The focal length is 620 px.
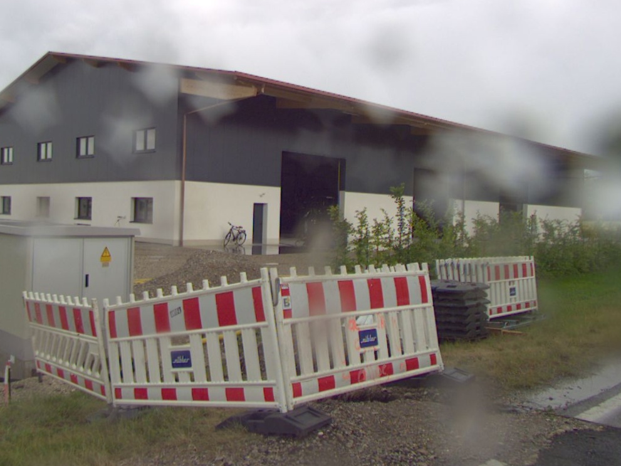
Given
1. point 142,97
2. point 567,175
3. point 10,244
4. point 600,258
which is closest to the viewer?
point 10,244

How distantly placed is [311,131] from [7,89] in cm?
2054

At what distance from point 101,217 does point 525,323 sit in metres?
26.4

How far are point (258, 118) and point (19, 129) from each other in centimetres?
1807

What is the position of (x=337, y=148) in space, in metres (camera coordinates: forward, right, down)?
(38.37, 1.49, -4.90)

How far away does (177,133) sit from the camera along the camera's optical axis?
28.6 metres

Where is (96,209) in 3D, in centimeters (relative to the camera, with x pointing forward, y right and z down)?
(3315, -1184, -127)

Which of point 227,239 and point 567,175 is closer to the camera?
point 227,239

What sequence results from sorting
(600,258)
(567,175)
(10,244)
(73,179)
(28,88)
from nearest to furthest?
1. (10,244)
2. (600,258)
3. (73,179)
4. (28,88)
5. (567,175)

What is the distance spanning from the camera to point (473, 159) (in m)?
52.1

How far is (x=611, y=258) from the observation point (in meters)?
22.3

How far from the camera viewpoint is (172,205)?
28.9 m

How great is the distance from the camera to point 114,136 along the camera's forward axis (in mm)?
31956

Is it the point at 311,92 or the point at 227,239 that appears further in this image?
the point at 227,239

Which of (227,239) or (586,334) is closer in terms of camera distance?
(586,334)

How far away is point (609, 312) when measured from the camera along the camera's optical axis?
41.4 ft

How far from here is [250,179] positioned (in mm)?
32625

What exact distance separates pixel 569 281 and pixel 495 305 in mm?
8467

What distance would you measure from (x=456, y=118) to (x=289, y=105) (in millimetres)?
10884

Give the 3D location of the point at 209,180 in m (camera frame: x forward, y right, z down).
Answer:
(30.42, -5.00, -2.49)

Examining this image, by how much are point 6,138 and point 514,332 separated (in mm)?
39468

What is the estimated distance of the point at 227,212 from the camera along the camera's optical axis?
31476 millimetres

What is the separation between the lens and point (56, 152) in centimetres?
3607
